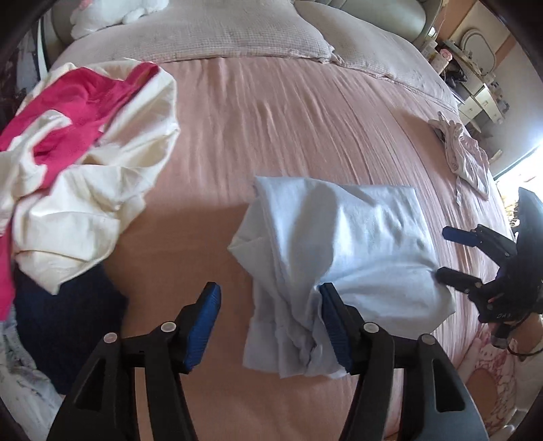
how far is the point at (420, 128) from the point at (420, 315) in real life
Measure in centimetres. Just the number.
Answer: 41.6
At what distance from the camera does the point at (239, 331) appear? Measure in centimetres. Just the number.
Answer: 15.6
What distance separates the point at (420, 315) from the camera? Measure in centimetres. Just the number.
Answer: 13.0
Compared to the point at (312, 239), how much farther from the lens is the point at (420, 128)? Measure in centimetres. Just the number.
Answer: 19.9
